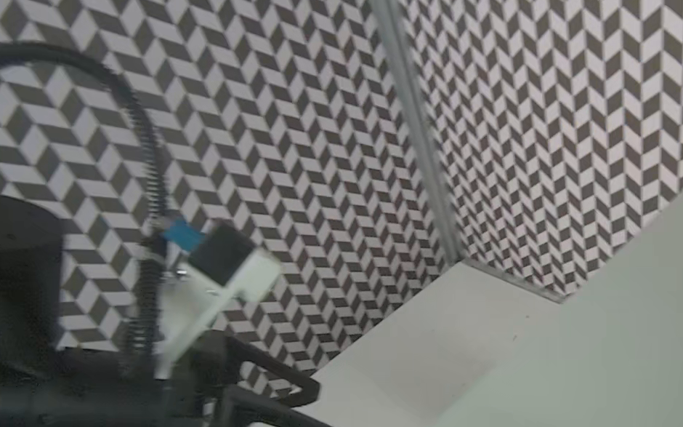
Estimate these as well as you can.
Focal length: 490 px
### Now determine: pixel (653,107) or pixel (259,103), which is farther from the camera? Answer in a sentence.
I think pixel (259,103).

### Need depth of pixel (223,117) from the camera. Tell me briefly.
29.6 inches or so.

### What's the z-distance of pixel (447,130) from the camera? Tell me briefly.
Maybe 32.0 inches.

